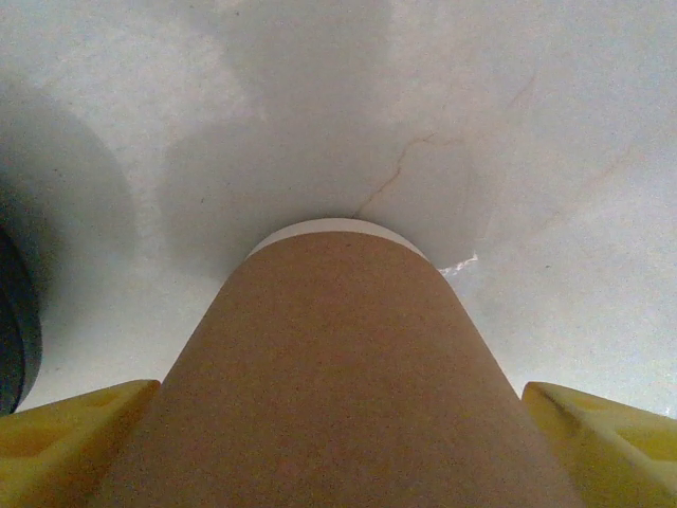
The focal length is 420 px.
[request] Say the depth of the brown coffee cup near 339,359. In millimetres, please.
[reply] 57 mm
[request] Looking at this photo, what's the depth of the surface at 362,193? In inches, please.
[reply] 4.1 in
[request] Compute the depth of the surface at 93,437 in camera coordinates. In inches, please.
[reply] 2.7 in
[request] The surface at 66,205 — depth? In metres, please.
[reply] 0.101 m
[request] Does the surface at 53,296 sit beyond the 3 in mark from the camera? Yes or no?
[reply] Yes
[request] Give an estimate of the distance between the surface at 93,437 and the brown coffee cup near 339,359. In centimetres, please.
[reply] 4.6 cm
